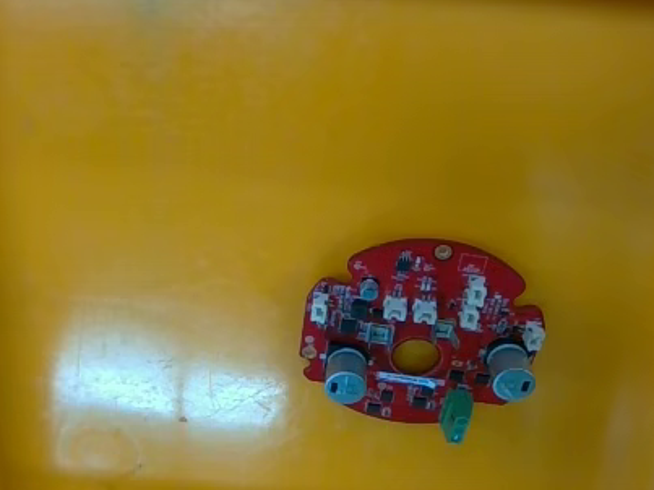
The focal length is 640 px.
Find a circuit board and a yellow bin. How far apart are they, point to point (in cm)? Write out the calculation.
Circuit board: at (463, 302), depth ≈ 23.5 cm
Yellow bin: at (195, 36), depth ≈ 21.4 cm
Difference in the image plane ≈ 13.1 cm
Depth difference = 23.5 − 21.4 = 2.1 cm
Total distance = √(difference in the image plane² + depth difference²) = √(13.1² + 2.1²) = 13.3 cm
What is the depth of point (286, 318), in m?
0.254
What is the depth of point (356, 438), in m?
0.276
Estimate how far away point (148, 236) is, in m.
0.242
